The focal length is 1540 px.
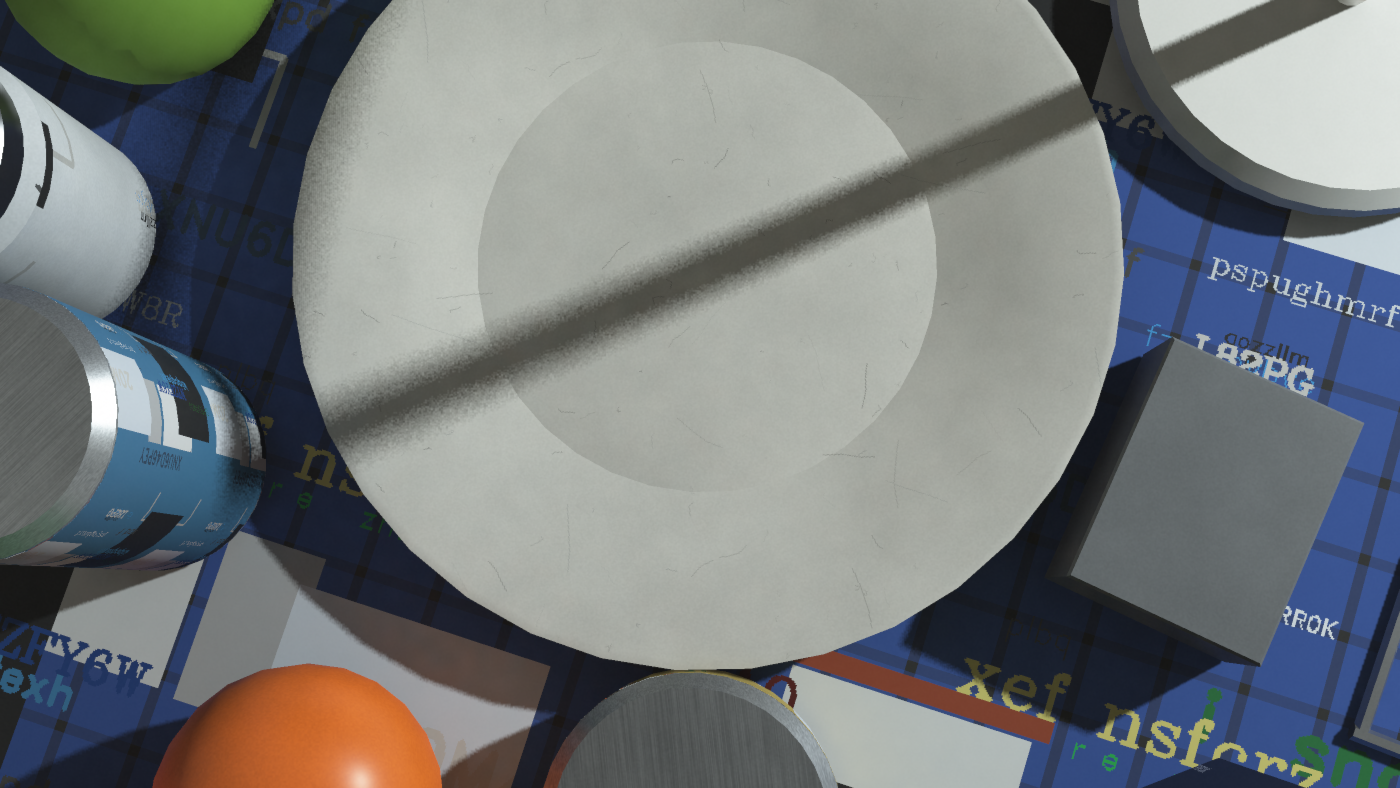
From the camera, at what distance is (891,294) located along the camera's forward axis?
0.473 meters

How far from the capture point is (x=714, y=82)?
48.4 centimetres

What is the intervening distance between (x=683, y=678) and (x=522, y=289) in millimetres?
131

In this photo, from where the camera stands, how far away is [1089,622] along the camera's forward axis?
0.463 meters

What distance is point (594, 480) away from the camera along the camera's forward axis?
467 millimetres

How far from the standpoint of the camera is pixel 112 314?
1.587 feet

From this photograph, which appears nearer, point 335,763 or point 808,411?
point 335,763

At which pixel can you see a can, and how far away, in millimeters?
[116,445], 360 millimeters

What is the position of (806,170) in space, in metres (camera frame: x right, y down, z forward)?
(0.033, -0.069, 0.479)

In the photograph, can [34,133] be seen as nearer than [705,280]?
Yes

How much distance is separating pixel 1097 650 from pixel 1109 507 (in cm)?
5.3

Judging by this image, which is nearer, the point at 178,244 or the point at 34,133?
the point at 34,133

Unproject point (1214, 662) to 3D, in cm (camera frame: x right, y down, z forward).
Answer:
(15.3, 8.0, 46.0)

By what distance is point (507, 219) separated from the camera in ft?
1.575

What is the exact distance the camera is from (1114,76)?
0.484 m

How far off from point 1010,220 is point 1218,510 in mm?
105

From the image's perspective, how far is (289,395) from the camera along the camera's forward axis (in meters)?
0.479

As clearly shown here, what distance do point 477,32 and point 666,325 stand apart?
0.354 ft
